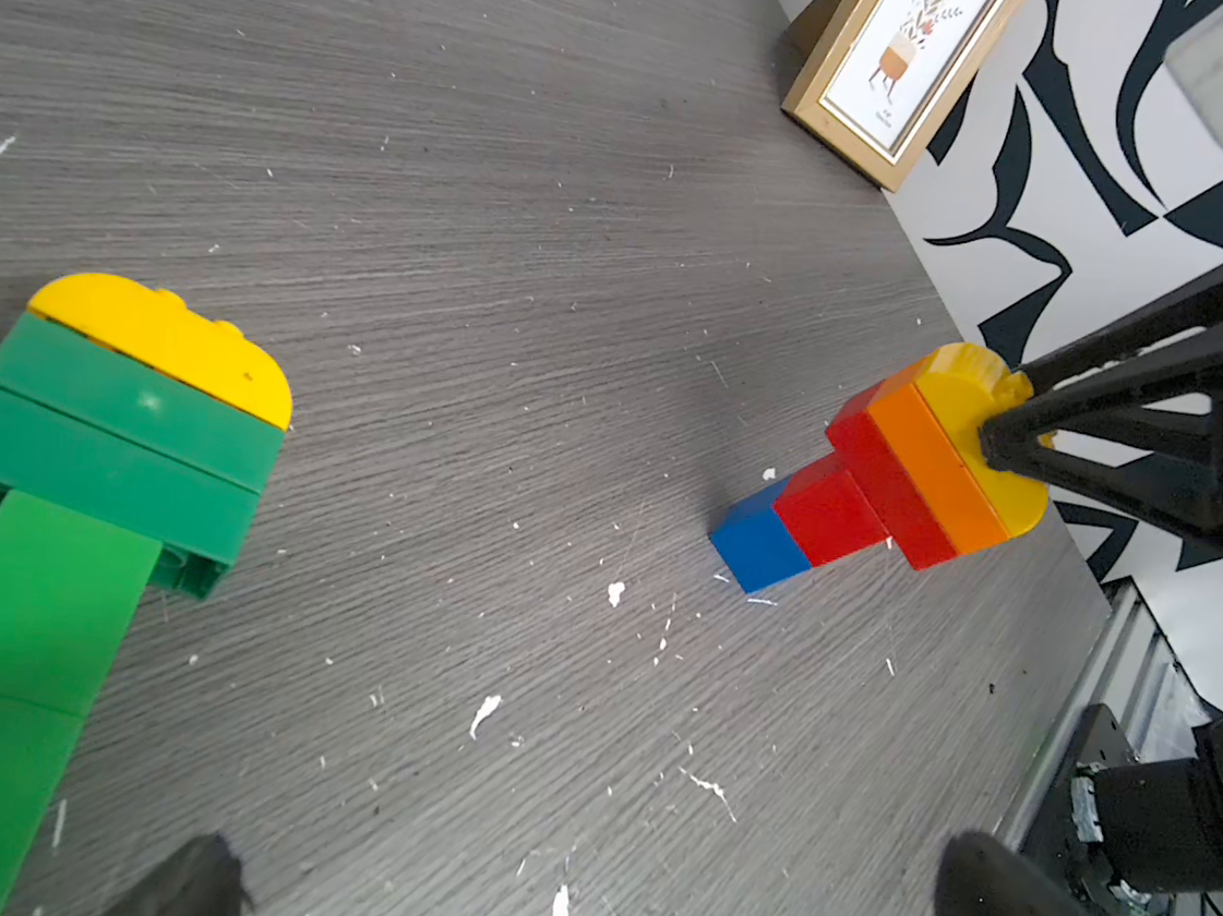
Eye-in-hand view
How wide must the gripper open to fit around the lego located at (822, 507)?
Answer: 3.4cm.
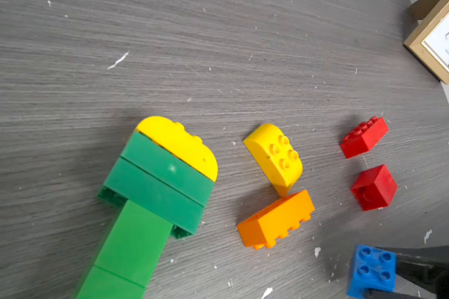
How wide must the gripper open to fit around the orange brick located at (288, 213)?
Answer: 2.7cm.
